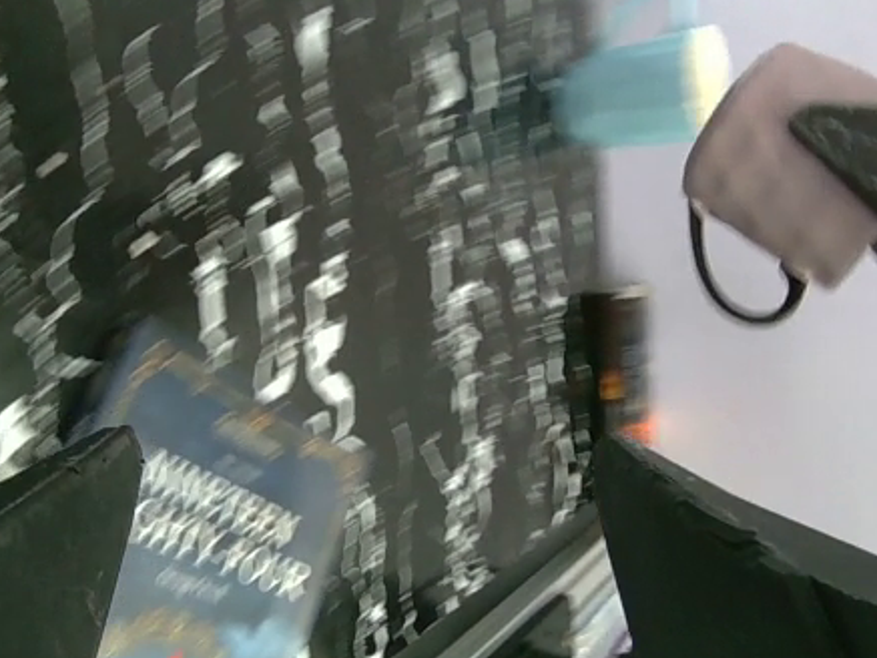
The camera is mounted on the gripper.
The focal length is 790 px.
How far is the blue book at (205,606) displaced sideways from the gripper fingers in inches?
left 2.8
How far to the left or right of where the gripper is pointing is the mauve cup at (777,155) in inches?
right 6.9
Distance from the jaw tips to the mauve cup at (777,155) along the approach axis in inches? Number only.
7.9
